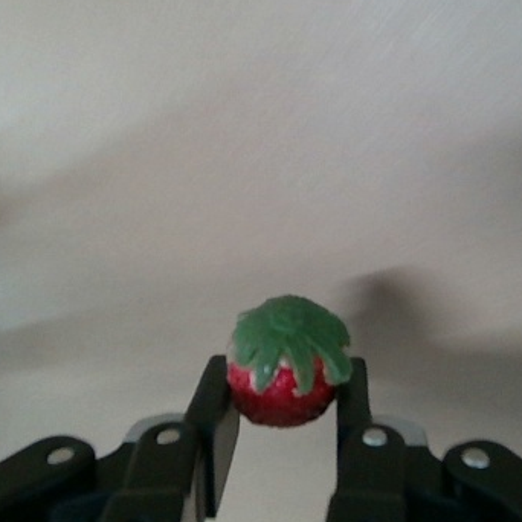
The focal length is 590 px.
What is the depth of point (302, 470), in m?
0.21
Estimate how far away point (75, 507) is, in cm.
10.4
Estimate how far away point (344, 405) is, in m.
0.13
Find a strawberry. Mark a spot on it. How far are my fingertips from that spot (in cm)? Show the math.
Where the fingertips would meet: at (290, 392), depth ≈ 16.4 cm
Strawberry: at (286, 357), depth ≈ 13.8 cm
Forward = object depth − fingertip depth = 13.8 − 16.4 = -2.6 cm
Right of the fingertips ≈ 0.1 cm
Down from the fingertips ≈ -1.8 cm
Straight-line distance = √(forward² + right² + down²) = √((-2.6)² + 0.1² + (-1.8)²) = 3.2 cm
